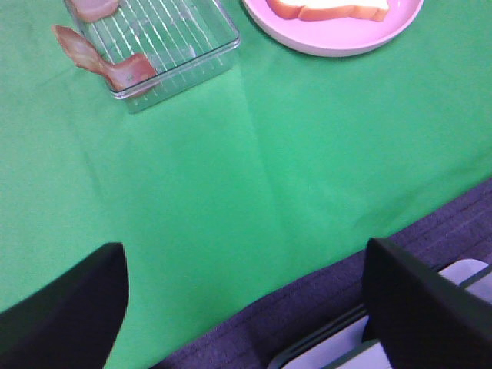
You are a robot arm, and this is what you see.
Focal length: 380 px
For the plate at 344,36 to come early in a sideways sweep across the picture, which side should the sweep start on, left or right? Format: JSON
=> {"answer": "right"}
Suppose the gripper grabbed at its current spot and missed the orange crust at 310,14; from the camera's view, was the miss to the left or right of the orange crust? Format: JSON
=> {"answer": "left"}
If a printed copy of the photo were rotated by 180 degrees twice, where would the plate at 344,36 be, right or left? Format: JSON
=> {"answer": "right"}
